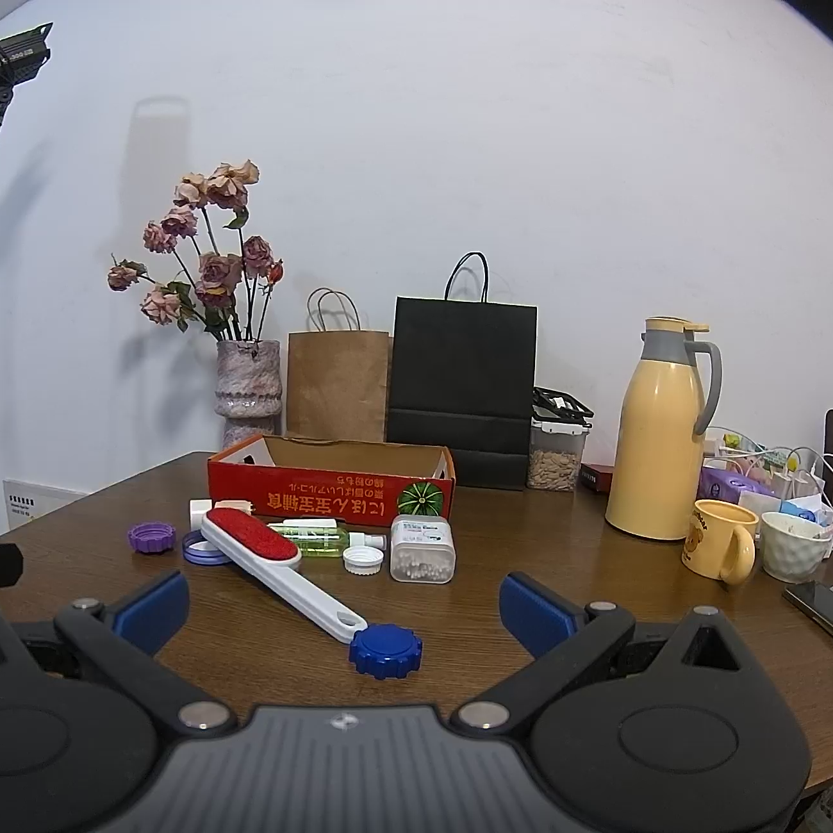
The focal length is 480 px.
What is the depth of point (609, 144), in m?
0.74
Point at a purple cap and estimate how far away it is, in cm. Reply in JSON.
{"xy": [154, 539], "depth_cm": 48.8}
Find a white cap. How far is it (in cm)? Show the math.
Pixel: (361, 559)
Endpoints: (343, 560), (382, 560)
Size in the image = 382 - 343 = 39 px
True size ~ 4.1 cm
Distance from the camera = focal length * true size / size in the image = 480 * 4.1 / 39 = 50.5 cm
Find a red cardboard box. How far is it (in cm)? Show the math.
Pixel: (350, 481)
Endpoints: (207, 474), (453, 488)
Size in the image = sqrt((453 - 207)**2 + (488 - 474)**2) = 246 px
True size ~ 32.8 cm
Distance from the camera = focal length * true size / size in the image = 480 * 32.8 / 246 = 64.0 cm
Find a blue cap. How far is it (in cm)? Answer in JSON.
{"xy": [382, 651], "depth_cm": 32.0}
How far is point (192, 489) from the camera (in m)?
0.74
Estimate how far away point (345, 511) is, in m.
0.62
